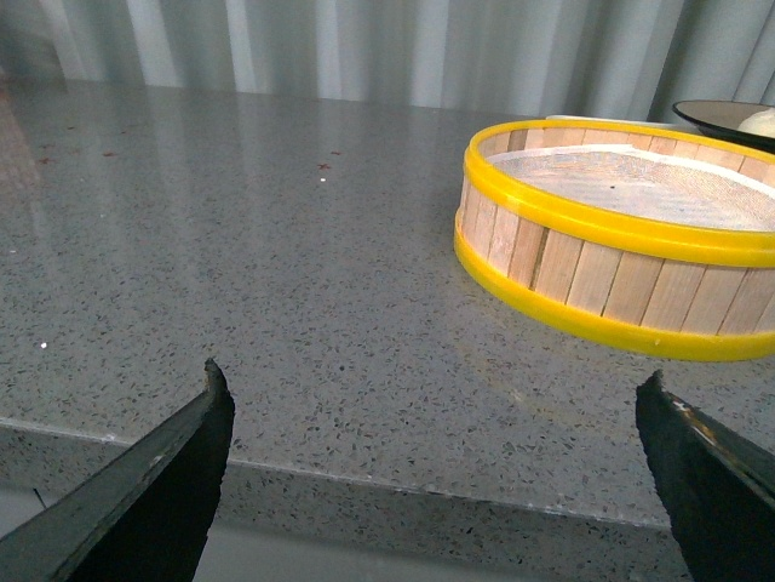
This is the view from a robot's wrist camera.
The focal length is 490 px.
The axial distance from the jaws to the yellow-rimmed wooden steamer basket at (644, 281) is one hundred eighteen millimetres.
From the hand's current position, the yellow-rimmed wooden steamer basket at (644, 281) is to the right.
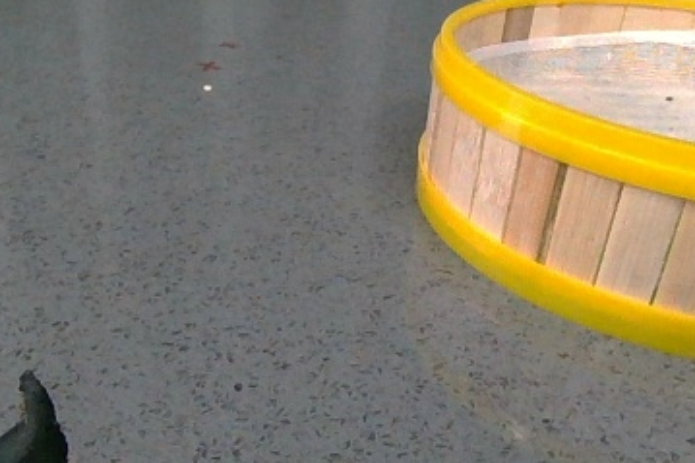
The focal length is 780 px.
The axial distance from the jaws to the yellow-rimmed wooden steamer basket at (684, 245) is one hundred twenty-three millimetres.
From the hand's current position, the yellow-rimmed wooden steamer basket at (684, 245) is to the right.
